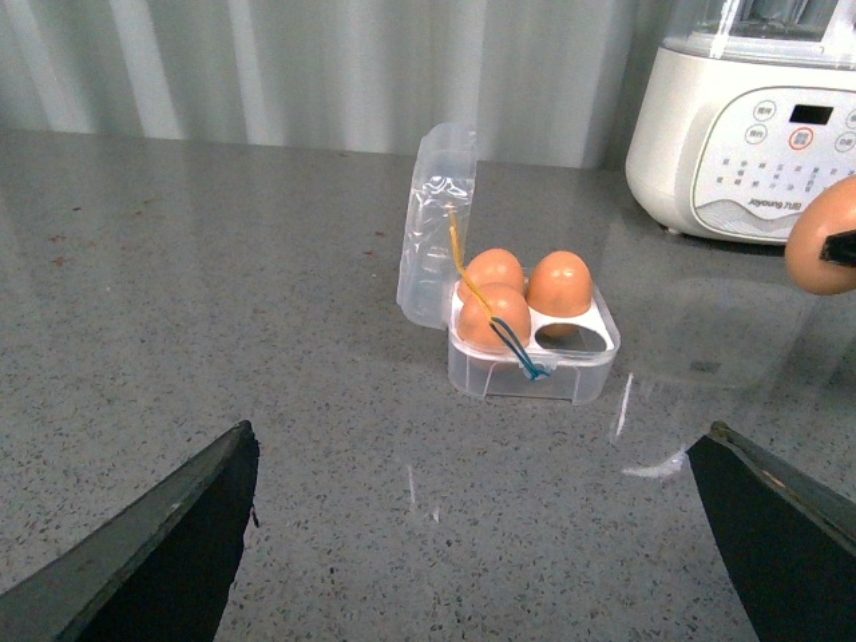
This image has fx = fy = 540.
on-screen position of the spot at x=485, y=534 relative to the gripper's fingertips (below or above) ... below
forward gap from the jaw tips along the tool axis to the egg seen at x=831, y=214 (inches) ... 7.0
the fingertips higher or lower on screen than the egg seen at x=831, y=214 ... lower
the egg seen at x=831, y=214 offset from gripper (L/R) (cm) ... right by 19.1
